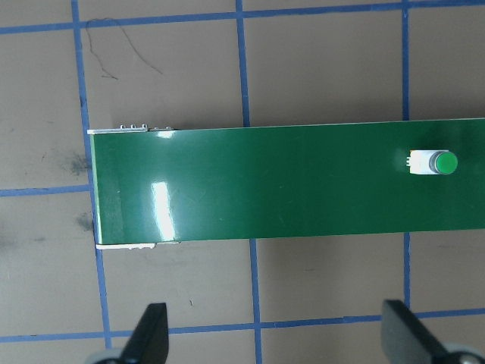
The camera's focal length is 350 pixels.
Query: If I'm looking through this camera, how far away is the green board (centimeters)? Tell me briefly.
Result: I'd estimate 46.7 cm.
